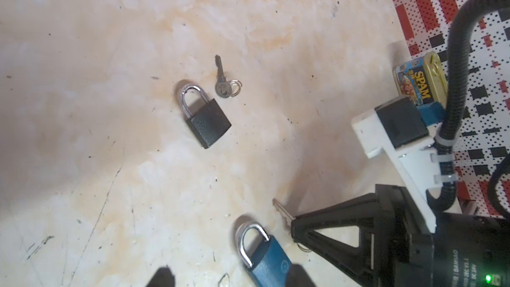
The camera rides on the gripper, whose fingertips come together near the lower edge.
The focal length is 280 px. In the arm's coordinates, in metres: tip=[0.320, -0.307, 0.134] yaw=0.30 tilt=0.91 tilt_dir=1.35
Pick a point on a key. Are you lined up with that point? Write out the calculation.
Key: at (282, 210)
Where the gripper would land if lowered vertically: (131, 249)
Error right in the image ≈ 0.141 m
Error up in the image ≈ 0.025 m
Image right, in the arm's axes = (cos(yaw), sin(yaw)) = (cos(0.30), sin(0.30)) = (0.955, 0.296)
Image up, in the arm's axes = (-sin(yaw), cos(yaw)) = (-0.296, 0.955)
Move = error right × image right + error up × image up = 0.141 × (0.955, 0.296) + 0.025 × (-0.296, 0.955) = (0.127, 0.066) m
Target = tip + move = (0.320, -0.307) + (0.127, 0.066) = (0.447, -0.241) m
Distance to move = √(0.127² + 0.066²) = 0.143 m
Lined up (within 0.02 m)? 0.143 ≥ 0.02, so no
